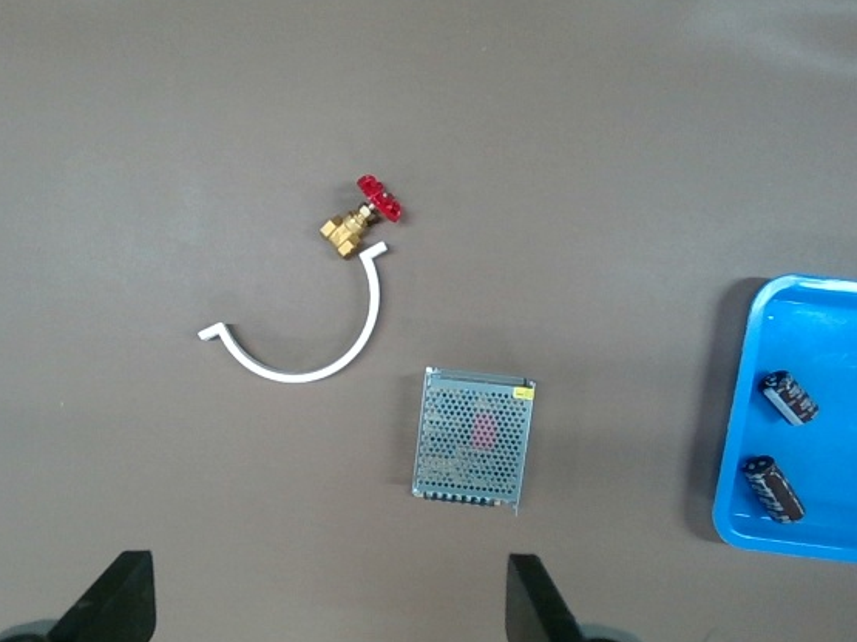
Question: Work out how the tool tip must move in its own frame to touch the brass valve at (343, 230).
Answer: Left by 0.013 m / up by 0.147 m / forward by 0.408 m.

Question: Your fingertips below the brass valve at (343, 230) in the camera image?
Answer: Yes.

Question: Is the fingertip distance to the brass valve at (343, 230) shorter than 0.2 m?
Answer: No.

